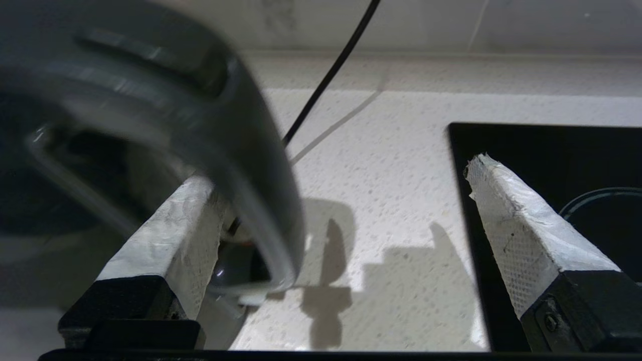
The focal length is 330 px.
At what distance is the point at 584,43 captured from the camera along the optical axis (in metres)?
0.354

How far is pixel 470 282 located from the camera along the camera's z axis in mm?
274

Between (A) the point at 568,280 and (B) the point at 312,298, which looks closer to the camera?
(A) the point at 568,280

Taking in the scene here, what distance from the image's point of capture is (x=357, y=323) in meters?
0.260

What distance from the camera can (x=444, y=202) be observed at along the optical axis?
0.315 metres

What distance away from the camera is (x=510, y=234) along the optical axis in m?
0.106

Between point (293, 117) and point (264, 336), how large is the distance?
0.781 ft

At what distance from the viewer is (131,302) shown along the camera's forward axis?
74mm

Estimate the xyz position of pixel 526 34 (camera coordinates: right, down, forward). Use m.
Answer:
(0.223, -0.165, 0.349)

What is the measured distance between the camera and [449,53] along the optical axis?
373 millimetres

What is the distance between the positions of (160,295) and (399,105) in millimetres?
356

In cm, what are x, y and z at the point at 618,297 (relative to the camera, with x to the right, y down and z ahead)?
(6.8, 2.5, 7.4)

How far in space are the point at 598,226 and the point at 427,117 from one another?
19.3 cm

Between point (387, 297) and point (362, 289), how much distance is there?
2.2cm

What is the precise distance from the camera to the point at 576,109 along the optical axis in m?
0.372

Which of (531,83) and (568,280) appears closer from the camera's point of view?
(568,280)

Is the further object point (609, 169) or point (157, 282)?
point (609, 169)
